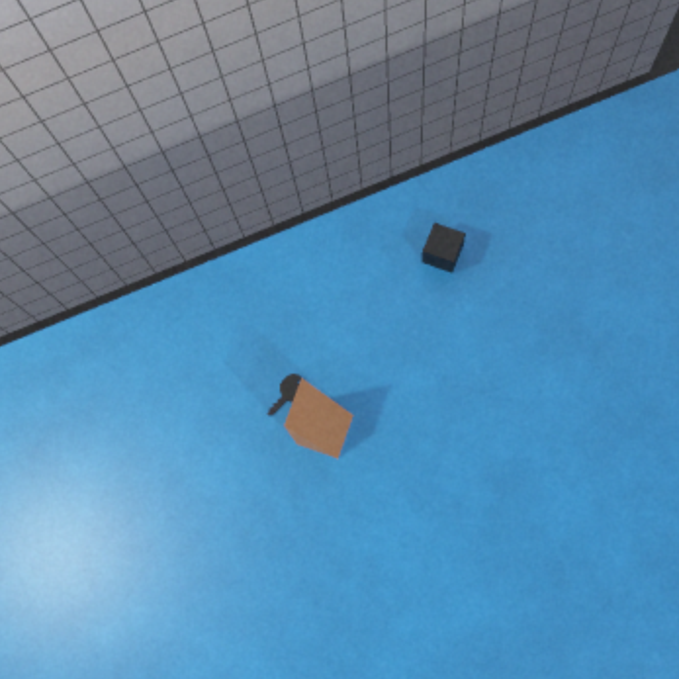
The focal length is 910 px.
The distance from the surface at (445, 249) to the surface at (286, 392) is 0.206 meters.
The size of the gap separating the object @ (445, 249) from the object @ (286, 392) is 0.167 meters.
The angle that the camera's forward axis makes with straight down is 17°.
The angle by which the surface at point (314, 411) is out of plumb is 24°.
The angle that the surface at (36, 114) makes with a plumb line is 0°.
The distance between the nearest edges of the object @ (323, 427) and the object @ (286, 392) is 0.009 meters.
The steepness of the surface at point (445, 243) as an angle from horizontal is 0°.
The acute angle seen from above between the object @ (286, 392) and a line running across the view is 47°.
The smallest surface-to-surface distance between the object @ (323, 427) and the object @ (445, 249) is 0.169 meters.
